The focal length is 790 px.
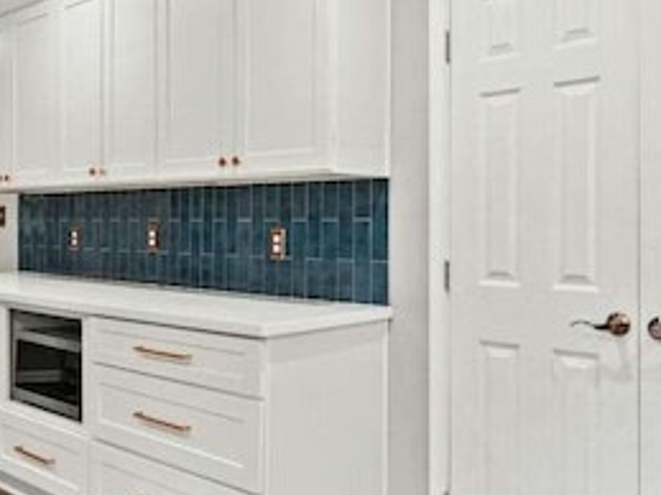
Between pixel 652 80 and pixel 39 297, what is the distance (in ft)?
7.98

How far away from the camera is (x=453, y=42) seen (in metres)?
2.68

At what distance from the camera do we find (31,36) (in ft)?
12.6

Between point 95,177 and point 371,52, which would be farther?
point 95,177

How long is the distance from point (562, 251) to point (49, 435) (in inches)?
84.2

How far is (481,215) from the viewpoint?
2630 mm

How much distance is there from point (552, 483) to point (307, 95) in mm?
1469

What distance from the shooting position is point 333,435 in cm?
268

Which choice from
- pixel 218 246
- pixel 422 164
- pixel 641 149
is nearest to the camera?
pixel 641 149

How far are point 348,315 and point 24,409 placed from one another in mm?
1618

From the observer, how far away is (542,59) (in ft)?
8.14

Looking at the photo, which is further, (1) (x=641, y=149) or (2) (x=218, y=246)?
(2) (x=218, y=246)

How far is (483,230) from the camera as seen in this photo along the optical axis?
2.63 metres

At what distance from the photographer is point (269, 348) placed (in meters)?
2.43

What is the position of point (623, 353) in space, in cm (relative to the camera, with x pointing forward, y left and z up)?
(236, -84, -30)

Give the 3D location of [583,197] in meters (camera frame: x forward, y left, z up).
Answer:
(2.43, -0.75, 0.15)

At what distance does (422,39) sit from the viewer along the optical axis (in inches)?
109

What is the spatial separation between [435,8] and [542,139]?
606 mm

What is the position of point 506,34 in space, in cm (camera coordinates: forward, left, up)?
(256, -56, 69)

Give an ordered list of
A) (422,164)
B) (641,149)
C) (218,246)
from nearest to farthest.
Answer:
1. (641,149)
2. (422,164)
3. (218,246)

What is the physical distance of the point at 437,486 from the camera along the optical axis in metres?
2.76

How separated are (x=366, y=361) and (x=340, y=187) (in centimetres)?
67

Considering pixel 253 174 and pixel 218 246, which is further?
pixel 218 246
